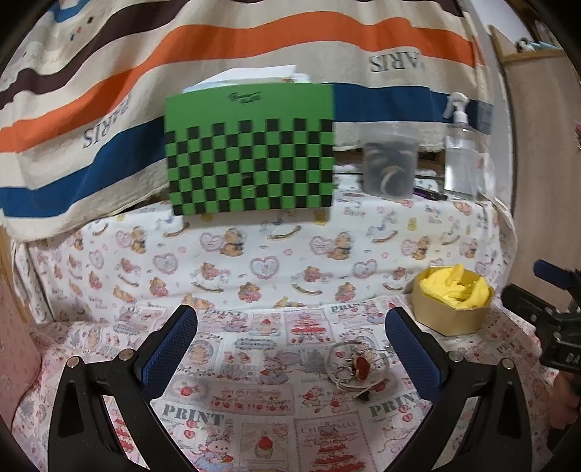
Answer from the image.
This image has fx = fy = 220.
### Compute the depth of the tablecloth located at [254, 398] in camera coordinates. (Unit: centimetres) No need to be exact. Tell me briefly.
About 16 centimetres from the camera.

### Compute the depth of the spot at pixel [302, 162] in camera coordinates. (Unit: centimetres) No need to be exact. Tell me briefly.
About 21 centimetres from the camera.

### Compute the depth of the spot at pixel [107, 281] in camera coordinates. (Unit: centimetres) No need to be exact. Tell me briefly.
About 26 centimetres from the camera.

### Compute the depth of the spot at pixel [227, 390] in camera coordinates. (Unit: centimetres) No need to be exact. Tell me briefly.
About 17 centimetres from the camera.

